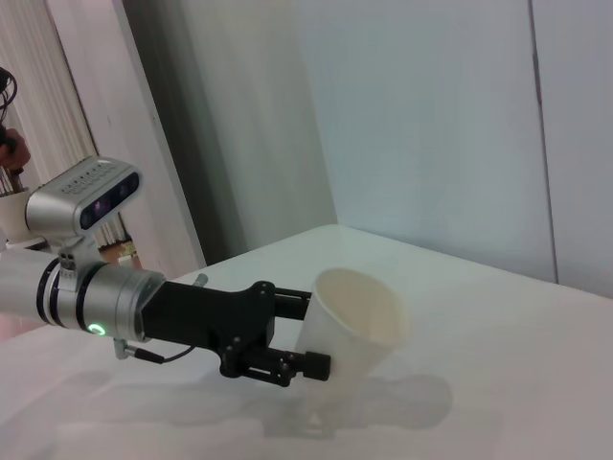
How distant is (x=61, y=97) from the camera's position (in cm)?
273.1

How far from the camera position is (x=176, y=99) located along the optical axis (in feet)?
5.693

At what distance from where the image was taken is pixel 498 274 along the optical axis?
620 millimetres

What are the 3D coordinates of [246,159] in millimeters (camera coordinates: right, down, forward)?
(-166, -181, 1451)

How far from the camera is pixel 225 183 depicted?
1.629 m

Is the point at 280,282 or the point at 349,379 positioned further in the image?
the point at 280,282

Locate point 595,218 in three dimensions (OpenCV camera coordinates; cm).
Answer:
(24.8, -1.2, 51.4)

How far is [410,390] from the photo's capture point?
1.506ft

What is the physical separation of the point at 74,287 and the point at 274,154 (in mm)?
920

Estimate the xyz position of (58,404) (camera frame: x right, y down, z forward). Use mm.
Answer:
(-237, 162, 547)

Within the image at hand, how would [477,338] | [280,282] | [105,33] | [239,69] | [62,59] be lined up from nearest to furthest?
[477,338], [280,282], [239,69], [105,33], [62,59]

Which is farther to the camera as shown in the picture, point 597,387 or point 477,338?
point 477,338

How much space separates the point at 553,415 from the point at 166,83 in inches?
63.29

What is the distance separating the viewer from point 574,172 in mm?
516

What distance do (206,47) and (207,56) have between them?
0.87 inches

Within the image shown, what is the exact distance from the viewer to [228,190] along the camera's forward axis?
1624 millimetres

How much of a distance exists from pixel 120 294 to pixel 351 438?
196 mm

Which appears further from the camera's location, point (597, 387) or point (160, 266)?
point (160, 266)

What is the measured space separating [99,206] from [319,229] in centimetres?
52.3

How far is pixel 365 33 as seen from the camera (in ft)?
2.268

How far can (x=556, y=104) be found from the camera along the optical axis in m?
0.509

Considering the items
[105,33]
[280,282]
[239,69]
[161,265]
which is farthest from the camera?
[161,265]

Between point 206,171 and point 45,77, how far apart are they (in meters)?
1.392
